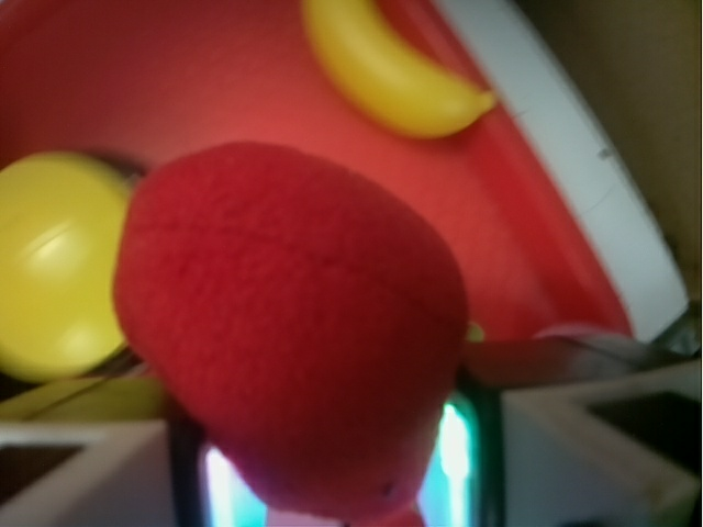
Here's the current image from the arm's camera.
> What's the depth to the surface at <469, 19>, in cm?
Roughly 14.4cm from the viewpoint.
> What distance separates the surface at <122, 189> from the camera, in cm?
Approximately 10.2cm.
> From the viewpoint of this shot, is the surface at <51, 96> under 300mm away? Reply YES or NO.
YES
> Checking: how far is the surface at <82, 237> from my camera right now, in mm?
Close to 98mm.
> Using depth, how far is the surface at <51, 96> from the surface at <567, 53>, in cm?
Approximately 21.5cm.
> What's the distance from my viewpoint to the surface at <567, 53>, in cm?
Looks like 14.7cm.
